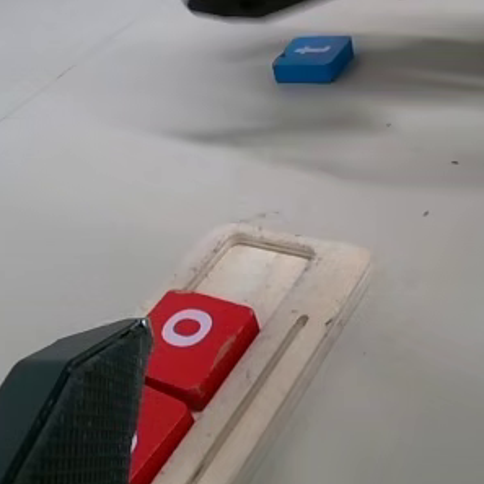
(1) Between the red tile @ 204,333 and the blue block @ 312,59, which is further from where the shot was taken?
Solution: The blue block
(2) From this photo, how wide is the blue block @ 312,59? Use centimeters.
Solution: 3.3 cm
